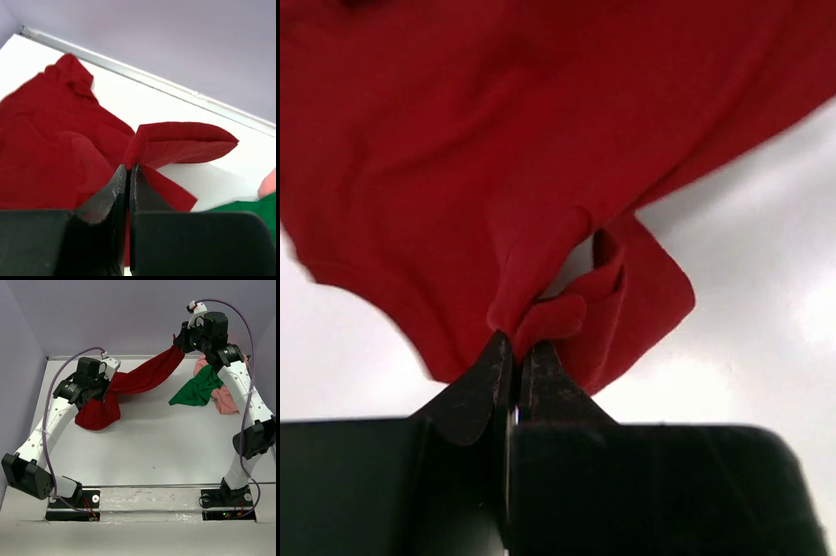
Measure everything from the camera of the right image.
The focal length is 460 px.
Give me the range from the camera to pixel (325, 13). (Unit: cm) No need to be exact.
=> Pixel (325, 13) is at a depth of 37cm.
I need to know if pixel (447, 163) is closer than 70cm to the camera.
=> Yep.
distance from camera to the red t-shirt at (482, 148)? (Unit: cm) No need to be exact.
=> The camera sees the red t-shirt at (482, 148) at a depth of 36cm.
